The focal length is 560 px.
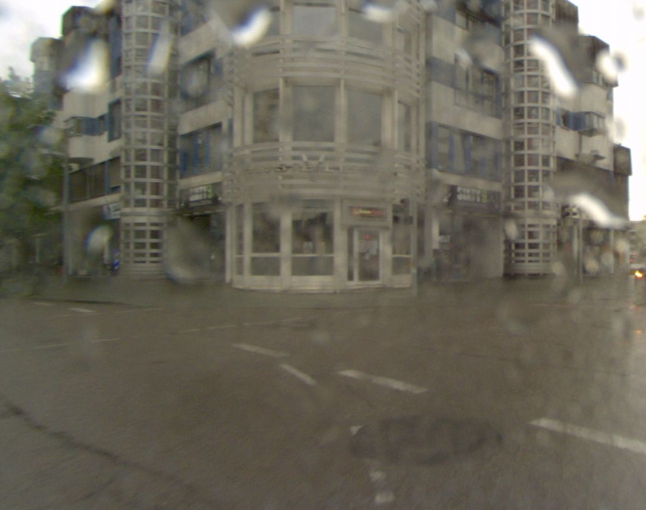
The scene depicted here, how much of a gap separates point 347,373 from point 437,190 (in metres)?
17.7

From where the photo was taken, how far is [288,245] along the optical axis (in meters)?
20.3

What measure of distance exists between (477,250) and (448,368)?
786 inches

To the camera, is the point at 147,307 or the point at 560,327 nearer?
the point at 560,327

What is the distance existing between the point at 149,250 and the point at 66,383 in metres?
21.5

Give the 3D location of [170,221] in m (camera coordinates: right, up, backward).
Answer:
(-6.68, 1.59, -29.40)

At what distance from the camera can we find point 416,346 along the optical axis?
9.47m

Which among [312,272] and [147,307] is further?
[312,272]

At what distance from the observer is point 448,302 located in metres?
16.4

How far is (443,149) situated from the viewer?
24.7m

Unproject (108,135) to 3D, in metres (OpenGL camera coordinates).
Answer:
(-12.04, 7.19, -38.24)

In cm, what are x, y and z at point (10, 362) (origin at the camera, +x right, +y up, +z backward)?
(-448, -162, -1009)

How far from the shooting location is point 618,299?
47.8 feet

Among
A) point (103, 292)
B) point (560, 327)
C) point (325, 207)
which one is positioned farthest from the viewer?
point (103, 292)

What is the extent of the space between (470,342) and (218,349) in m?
4.23

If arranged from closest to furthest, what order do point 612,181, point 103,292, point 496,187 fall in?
1. point 103,292
2. point 496,187
3. point 612,181

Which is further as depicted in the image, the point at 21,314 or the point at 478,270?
the point at 478,270

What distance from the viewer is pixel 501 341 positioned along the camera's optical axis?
890 centimetres

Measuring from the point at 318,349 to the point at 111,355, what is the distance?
321 cm

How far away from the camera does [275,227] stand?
24189 millimetres

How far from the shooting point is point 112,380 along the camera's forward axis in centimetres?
815

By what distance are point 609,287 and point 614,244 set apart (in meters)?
18.1

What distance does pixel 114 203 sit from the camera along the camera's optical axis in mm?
36621
